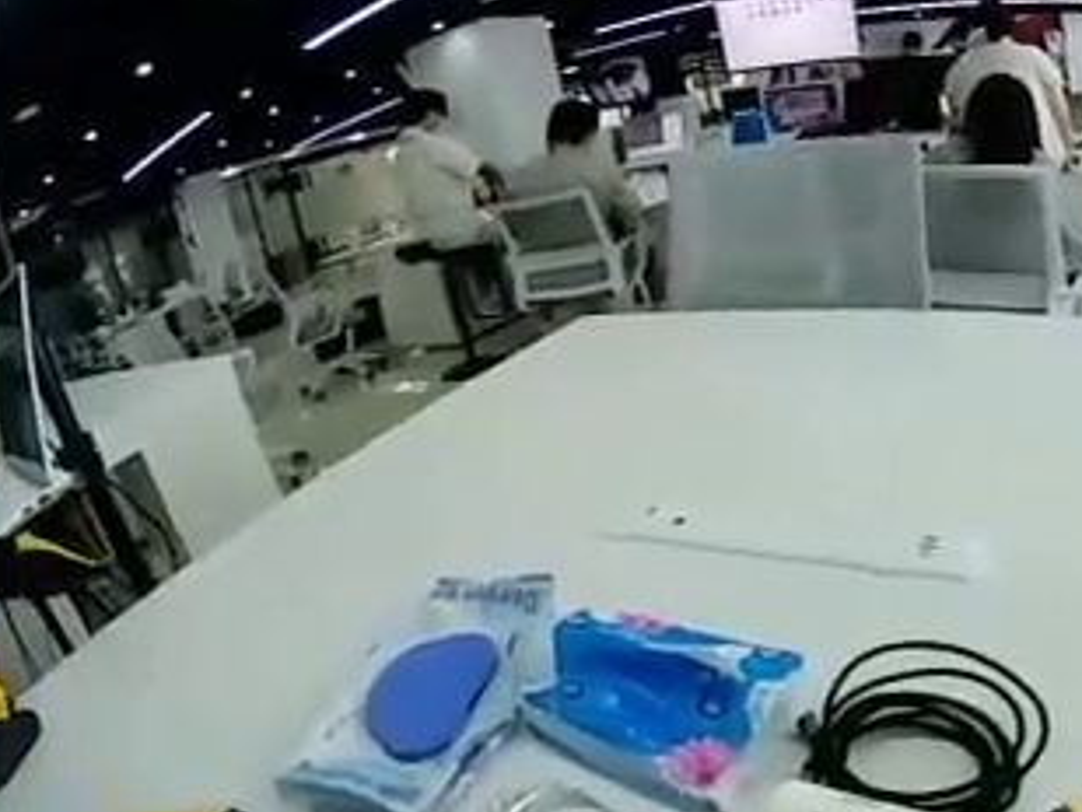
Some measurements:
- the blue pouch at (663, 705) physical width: 0.090 meters.
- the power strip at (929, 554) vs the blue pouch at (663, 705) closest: The blue pouch.
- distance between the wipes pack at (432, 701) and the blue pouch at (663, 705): 0.158 meters.
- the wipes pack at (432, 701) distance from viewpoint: 0.454 meters.
